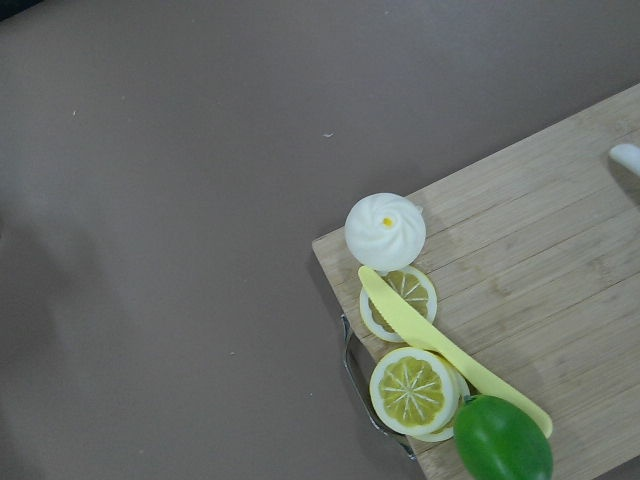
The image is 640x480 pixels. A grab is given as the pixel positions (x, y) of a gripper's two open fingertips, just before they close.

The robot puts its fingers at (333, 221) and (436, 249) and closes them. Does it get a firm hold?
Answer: Yes

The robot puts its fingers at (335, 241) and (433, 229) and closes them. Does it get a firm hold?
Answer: Yes

